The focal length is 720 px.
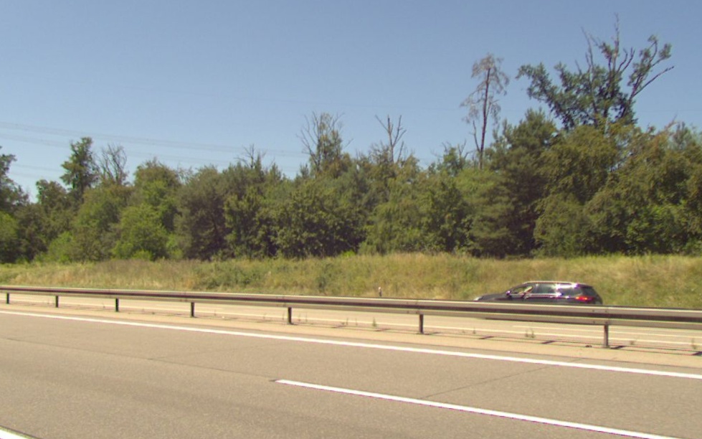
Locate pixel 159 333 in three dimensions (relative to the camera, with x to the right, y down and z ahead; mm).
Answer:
(-4142, 2389, 15052)

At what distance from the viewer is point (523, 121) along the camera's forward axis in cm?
5682

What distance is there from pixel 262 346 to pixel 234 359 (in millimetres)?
1984

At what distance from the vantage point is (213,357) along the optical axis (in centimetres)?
1096

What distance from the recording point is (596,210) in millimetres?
52282

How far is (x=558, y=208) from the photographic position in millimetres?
49864

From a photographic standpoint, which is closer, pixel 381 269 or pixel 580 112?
pixel 381 269

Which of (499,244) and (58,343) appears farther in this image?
(499,244)

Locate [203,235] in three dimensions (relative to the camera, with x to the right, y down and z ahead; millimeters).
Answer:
(-16086, 1726, 76394)

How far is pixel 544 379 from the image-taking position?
9123mm

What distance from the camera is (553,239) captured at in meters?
49.4

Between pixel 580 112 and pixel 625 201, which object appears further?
pixel 580 112

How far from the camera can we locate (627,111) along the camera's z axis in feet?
227

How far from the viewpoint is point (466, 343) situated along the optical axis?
13450mm

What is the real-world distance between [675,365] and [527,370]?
2.25 meters

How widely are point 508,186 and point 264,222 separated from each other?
24403 millimetres

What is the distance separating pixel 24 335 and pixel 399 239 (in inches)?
1847

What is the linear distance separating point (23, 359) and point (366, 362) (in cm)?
529

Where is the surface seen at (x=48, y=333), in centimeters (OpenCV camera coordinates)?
(-661, 241, 1500)

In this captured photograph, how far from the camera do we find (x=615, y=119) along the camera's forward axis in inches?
2677

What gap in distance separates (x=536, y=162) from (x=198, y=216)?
37.0 meters

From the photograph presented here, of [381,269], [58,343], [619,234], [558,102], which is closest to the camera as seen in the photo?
[58,343]

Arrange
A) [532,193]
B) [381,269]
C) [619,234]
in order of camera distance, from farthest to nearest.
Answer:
[532,193], [619,234], [381,269]
